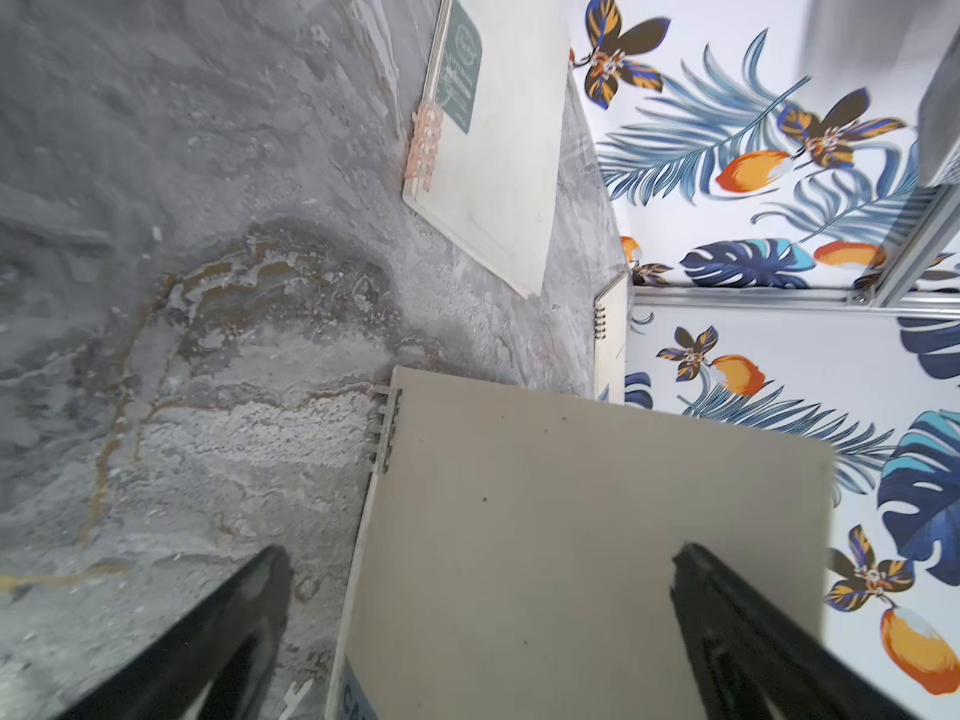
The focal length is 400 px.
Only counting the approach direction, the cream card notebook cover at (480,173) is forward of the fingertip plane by 23.9 cm.
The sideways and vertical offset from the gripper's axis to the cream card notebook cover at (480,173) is 0.4 cm left and 5.8 cm up.
